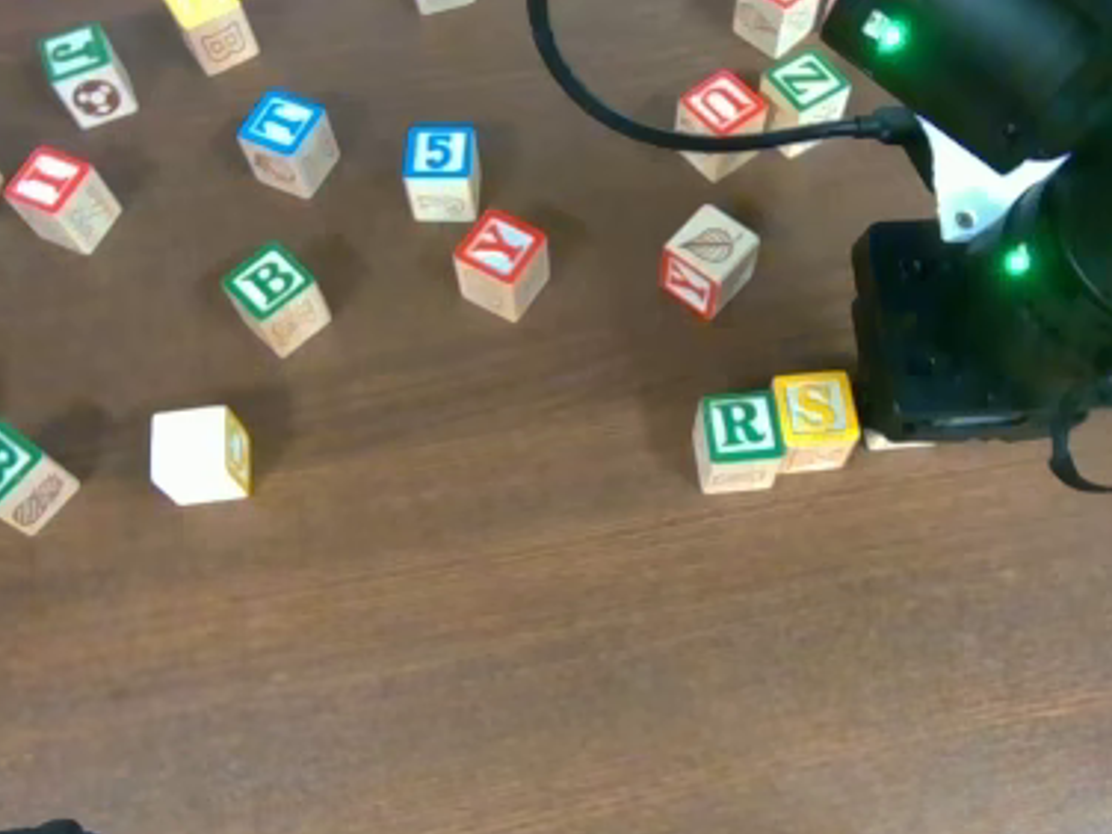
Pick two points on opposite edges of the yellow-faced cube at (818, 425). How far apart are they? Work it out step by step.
Physical size ≈ 3.8 cm
Edges: (811, 375), (825, 468)
Size in pixels = √((825 - 811)² + (468 - 375)²) = 94 px
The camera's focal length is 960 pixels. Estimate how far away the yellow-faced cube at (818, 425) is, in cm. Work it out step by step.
Depth = focal length × physical size / size in pixels = 960 × 3.8 / 94 = 38.8 cm
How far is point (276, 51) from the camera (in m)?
0.488
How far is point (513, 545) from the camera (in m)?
0.396
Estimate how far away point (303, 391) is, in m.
0.421
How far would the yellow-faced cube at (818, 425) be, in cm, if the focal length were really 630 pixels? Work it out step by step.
Depth = focal length × physical size / size in pixels = 630 × 3.8 / 94 = 25.5 cm
